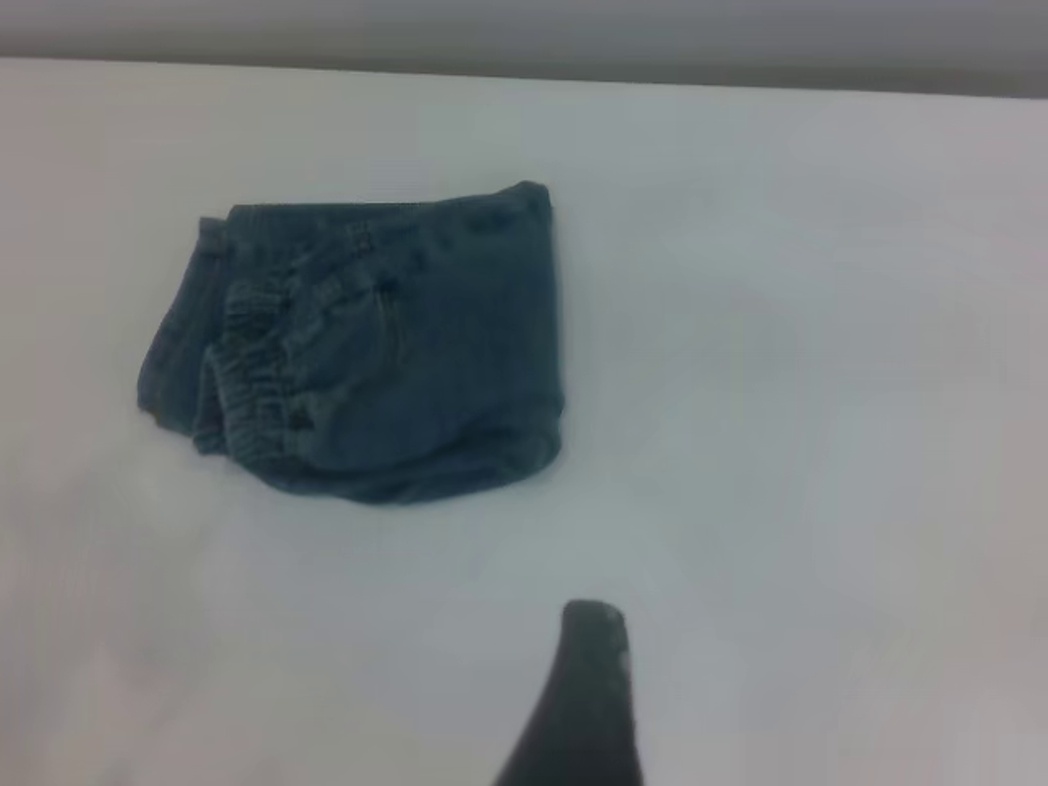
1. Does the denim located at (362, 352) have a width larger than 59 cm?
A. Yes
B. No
B
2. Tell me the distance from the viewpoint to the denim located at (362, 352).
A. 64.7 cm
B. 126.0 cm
A
